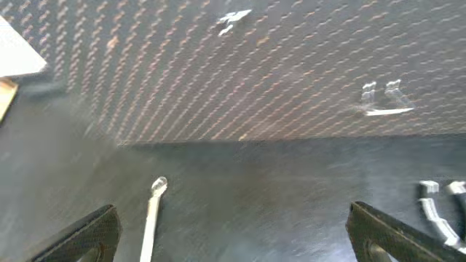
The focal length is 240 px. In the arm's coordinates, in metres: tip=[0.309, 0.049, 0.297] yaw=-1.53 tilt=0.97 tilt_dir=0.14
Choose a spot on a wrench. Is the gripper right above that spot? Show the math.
Wrench: at (150, 225)
Where the gripper would land: (265, 248)
Error right in the picture ≈ -0.189 m
Error up in the picture ≈ 0.026 m
Picture right, in the arm's axes = (cos(yaw), sin(yaw)) = (cos(-1.53), sin(-1.53)) = (0.041, -0.999)
Picture up, in the arm's axes = (-sin(yaw), cos(yaw)) = (0.999, 0.041)
Move = error right · picture right + error up · picture up = -0.189 · (0.041, -0.999) + 0.026 · (0.999, 0.041) = (0.018, 0.190) m
Goal = tip + move = (0.309, 0.049) + (0.018, 0.190) = (0.327, 0.239) m
Length of the move = √(0.018² + 0.190²) = 0.191 m
Lined up (within 0.02 m)? 0.191 ≥ 0.02, so no
